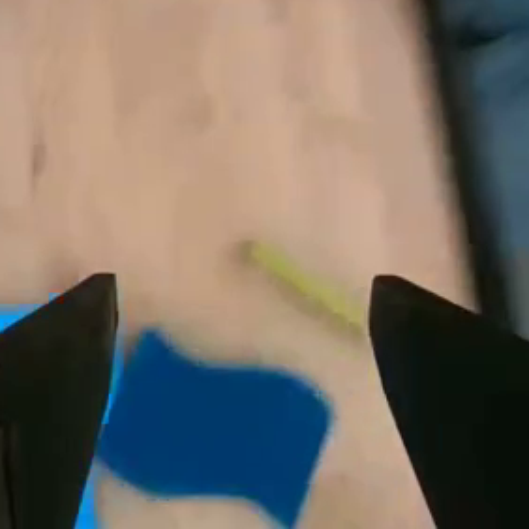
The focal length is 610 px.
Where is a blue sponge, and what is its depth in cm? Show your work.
Location: (216, 428)
Edge pixels: (195, 493), (235, 368)
Span in the image = sqrt((235 - 195)^2 + (493 - 368)^2) = 131 px
True span ≈ 6.0 cm
Distance from the camera = focal length * true span / span in the image = 610 * 6.0 / 131 = 27.9 cm
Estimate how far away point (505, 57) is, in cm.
38.2
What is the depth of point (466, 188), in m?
0.358
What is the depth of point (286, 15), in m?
0.344
